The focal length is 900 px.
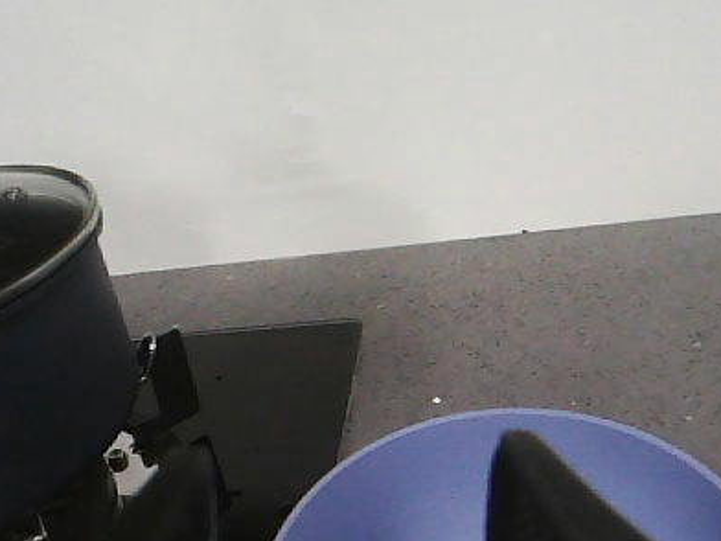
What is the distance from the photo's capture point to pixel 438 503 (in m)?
0.34

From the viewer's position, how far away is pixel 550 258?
1.895 ft

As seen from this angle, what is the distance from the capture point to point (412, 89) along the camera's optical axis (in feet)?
1.92

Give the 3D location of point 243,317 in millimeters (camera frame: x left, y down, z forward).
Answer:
(75, 30, 577)

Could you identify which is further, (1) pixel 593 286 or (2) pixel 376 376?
(1) pixel 593 286

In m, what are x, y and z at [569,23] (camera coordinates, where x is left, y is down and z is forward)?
(-0.130, -0.154, 0.562)

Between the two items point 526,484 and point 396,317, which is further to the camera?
point 396,317

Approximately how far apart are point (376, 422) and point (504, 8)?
0.891 ft

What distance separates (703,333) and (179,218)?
35.3 centimetres

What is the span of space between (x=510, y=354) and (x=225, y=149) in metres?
0.24

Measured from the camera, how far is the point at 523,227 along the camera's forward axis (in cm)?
63.0

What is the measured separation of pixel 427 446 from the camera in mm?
338

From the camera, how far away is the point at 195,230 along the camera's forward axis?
640 millimetres

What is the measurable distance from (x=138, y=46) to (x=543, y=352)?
1.045ft

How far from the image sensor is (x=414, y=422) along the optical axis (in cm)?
45.7

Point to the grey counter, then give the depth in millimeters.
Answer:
(642, 297), 522 millimeters

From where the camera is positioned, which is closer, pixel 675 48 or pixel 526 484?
pixel 526 484

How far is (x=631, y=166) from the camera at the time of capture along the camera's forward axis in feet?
1.99
